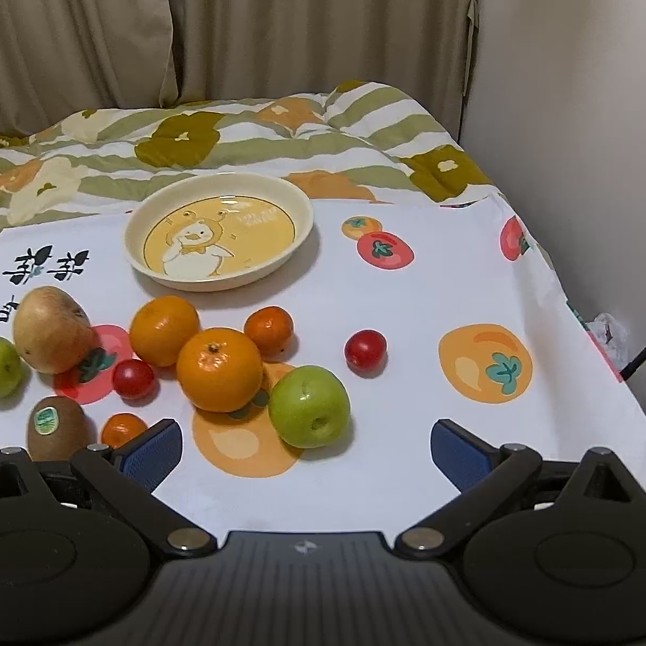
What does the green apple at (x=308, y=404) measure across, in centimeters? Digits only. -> 5.1
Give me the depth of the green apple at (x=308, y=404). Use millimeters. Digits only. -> 237
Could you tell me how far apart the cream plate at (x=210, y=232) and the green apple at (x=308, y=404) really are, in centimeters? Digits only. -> 25.1
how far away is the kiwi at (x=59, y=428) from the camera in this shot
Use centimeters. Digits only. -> 22.7
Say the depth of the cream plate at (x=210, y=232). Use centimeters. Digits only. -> 41.2
